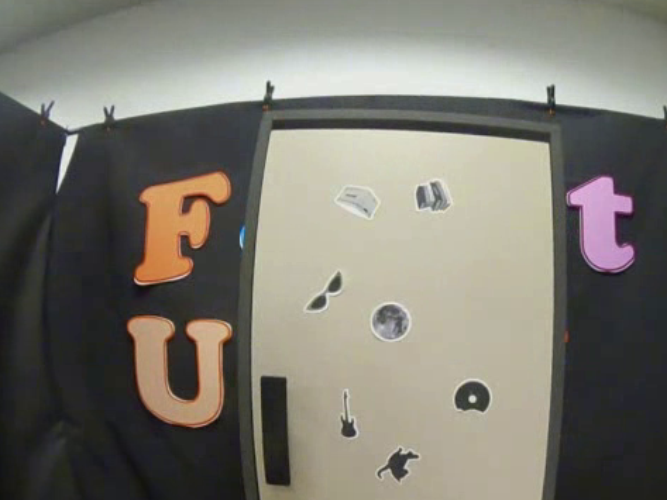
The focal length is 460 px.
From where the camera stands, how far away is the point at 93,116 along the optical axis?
1.369 metres

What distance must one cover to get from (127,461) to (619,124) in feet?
5.412

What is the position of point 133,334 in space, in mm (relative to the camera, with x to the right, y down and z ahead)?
(-489, 206, 1022)

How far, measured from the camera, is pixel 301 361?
476 millimetres

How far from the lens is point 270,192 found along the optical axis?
525 millimetres

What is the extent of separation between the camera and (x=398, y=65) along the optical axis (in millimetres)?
1470

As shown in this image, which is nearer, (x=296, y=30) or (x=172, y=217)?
(x=172, y=217)

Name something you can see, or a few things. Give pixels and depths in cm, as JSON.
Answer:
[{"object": "closed shoe cabinet door", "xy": [408, 366], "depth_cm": 46.3}]

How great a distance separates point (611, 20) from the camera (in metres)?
1.511

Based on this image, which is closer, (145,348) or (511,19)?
(145,348)

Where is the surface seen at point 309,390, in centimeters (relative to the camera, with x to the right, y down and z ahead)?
(-2.9, 16.8, 46.8)

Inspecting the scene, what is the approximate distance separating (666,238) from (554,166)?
2.382 feet

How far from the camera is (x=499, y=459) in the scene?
0.429 m

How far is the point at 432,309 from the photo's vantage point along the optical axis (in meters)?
0.474

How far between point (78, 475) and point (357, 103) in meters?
1.287

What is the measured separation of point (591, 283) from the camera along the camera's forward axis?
0.969m

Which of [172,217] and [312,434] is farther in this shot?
[172,217]

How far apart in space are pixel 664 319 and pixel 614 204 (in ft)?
1.165
